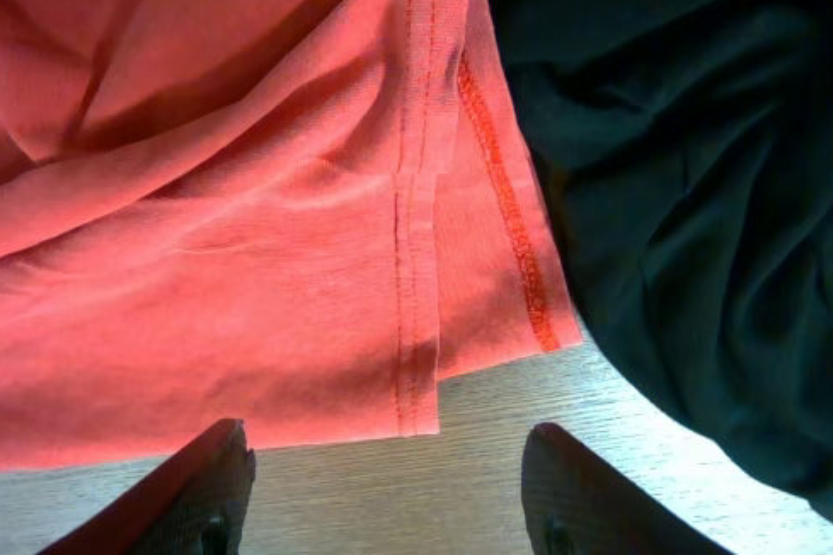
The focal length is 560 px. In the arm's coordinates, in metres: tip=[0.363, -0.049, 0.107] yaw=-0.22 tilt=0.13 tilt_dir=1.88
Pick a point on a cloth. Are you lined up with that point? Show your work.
Cloth: pixel (195, 223)
Going straight down, the gripper lands at: (406, 250)
Offset right in the picture ≈ -0.069 m
Offset up in the picture ≈ 0.013 m
Picture right, in the arm's axes = (cos(yaw), sin(yaw)) = (cos(-0.22), sin(-0.22)) = (0.976, -0.218)
Picture up, in the arm's axes = (-sin(yaw), cos(yaw)) = (0.218, 0.976)
Move = offset right × picture right + offset up × picture up = -0.069 × (0.976, -0.218) + 0.013 × (0.218, 0.976) = (-0.065, 0.028) m
New position = tip + move = (0.363, -0.049) + (-0.065, 0.028) = (0.298, -0.021) m
Length of the move = √((-0.065)² + 0.028²) = 0.071 m
Lined up (within 0.02 m)? 0.071 ≥ 0.02, so no
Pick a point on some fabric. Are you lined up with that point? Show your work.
Fabric: pixel (721, 63)
Going straight down, the gripper lands at: (406, 250)
Offset right in the picture ≈ 0.087 m
Offset up in the picture ≈ 0.065 m
Picture right, in the arm's axes = (cos(yaw), sin(yaw)) = (cos(-0.22), sin(-0.22)) = (0.976, -0.218)
Picture up, in the arm's axes = (-sin(yaw), cos(yaw)) = (0.218, 0.976)
Move = offset right × picture right + offset up × picture up = 0.087 × (0.976, -0.218) + 0.065 × (0.218, 0.976) = (0.099, 0.044) m
New position = tip + move = (0.363, -0.049) + (0.099, 0.044) = (0.462, -0.005) m
Length of the move = √(0.099² + 0.044²) = 0.108 m
Lined up (within 0.02 m)? 0.108 ≥ 0.02, so no
